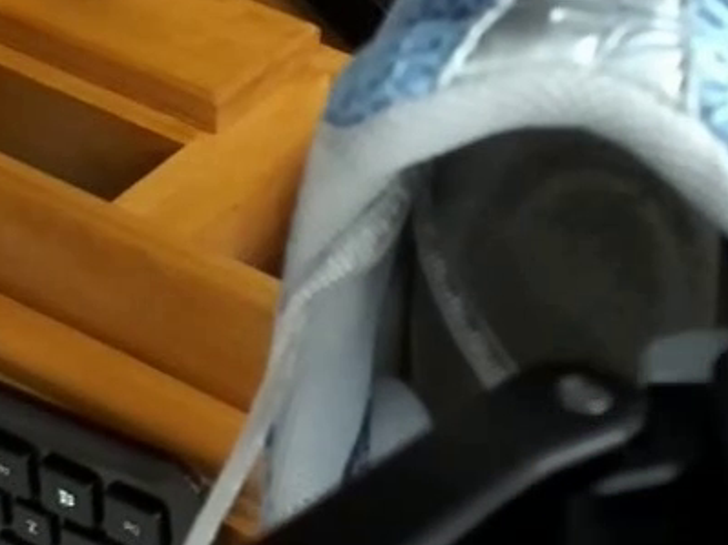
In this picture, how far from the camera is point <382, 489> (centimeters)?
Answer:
About 10.9 centimeters from the camera.
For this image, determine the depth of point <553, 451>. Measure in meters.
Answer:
Close to 0.113 meters.
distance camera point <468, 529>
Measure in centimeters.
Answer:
I'd estimate 10.4 centimeters.
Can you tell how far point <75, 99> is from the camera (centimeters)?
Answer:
Roughly 62.2 centimeters from the viewpoint.
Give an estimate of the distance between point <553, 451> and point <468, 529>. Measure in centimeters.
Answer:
They're about 1.3 centimeters apart.
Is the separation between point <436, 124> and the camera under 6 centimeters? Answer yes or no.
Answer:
no
